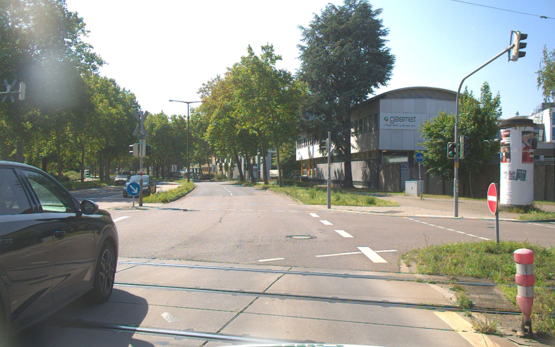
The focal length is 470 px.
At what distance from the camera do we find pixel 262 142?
54109 mm

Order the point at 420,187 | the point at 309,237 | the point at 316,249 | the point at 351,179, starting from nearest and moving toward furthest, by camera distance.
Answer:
the point at 316,249
the point at 309,237
the point at 420,187
the point at 351,179

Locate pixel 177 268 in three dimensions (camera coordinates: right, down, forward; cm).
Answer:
(-173, 155, 774)

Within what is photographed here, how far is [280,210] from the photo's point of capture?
63.8 feet

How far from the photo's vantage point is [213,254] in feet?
29.0

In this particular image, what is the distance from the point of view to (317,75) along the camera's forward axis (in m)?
44.5

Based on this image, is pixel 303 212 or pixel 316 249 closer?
pixel 316 249

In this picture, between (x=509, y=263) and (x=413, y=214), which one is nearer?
(x=509, y=263)

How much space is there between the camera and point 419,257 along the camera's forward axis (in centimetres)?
859

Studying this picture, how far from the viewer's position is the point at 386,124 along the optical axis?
45040 mm

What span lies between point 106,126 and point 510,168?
176ft

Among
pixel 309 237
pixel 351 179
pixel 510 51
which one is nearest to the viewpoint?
pixel 309 237

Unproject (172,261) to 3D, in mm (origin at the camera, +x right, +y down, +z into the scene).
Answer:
(-1944, 1535, 8269)

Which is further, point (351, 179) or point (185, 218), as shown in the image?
point (351, 179)

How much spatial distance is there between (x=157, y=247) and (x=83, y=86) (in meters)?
36.9

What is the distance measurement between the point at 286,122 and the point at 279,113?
102 centimetres

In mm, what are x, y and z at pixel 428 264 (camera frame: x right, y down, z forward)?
(2457, 1491, 7819)

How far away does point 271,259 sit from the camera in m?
8.43

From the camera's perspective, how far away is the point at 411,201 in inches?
1074

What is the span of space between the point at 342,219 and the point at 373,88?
30.3 metres

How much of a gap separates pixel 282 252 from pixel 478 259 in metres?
3.53

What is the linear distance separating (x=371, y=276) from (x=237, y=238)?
4.40 metres

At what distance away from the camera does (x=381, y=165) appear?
45.9 metres
